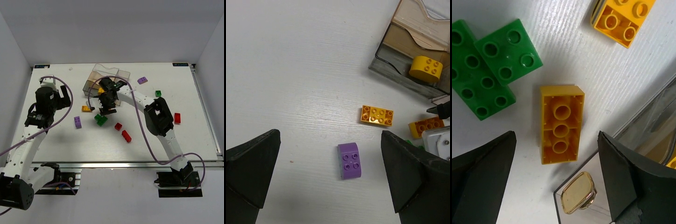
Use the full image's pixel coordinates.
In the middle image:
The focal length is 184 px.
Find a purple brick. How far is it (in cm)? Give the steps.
Location: (350, 160)
Edge pixels: (347, 143), (351, 178)
Size in the image = sqrt((351 - 347)^2 + (178 - 143)^2) = 35 px
True size: about 6.0 cm
Distance from the camera = focal length * true size / size in the image = 184 * 6.0 / 35 = 31.5 cm
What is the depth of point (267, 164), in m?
0.12
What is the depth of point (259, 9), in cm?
39.1
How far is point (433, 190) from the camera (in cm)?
6.9
